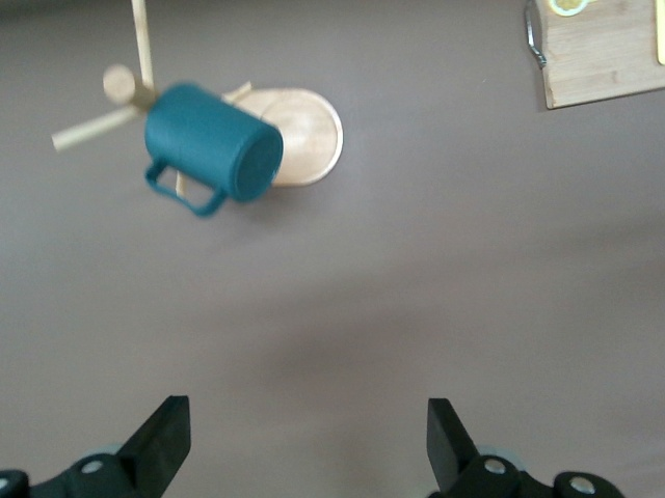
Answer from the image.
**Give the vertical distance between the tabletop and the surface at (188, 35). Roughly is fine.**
0 in

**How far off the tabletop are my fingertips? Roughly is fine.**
18 in

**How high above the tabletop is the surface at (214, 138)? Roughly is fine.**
11 in

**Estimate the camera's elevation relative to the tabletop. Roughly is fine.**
24 in

